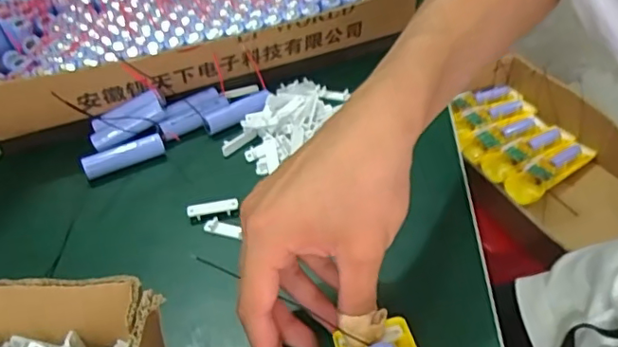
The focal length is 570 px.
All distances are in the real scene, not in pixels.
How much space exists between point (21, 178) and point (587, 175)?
2.455 ft

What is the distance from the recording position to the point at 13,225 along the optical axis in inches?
17.68

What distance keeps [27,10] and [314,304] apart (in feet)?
1.319

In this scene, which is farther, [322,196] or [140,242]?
[140,242]

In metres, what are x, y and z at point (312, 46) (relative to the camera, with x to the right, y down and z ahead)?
(0.003, -0.122, 0.549)

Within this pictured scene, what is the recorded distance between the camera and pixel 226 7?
0.541 m

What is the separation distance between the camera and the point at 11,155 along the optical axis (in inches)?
19.77

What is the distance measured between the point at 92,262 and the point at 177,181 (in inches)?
3.86

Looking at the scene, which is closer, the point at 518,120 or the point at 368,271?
the point at 368,271

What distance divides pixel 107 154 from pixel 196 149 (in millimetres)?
73

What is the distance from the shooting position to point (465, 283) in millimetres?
360

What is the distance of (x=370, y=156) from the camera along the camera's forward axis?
289 mm

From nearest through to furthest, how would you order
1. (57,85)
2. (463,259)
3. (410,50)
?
(410,50) → (463,259) → (57,85)

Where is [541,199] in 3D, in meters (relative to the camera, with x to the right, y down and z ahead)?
(0.327, 0.037, 0.799)

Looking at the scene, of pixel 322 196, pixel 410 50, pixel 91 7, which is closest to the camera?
pixel 322 196

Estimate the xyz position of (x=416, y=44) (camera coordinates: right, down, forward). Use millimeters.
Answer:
(61, -74, 324)

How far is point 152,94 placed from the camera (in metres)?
0.496

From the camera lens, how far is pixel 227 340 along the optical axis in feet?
1.122

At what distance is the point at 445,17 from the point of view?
0.337 metres

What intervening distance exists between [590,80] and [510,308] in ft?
5.289

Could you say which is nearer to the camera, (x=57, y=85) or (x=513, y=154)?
(x=57, y=85)

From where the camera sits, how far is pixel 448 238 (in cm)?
38.3

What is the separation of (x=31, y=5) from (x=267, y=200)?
385mm
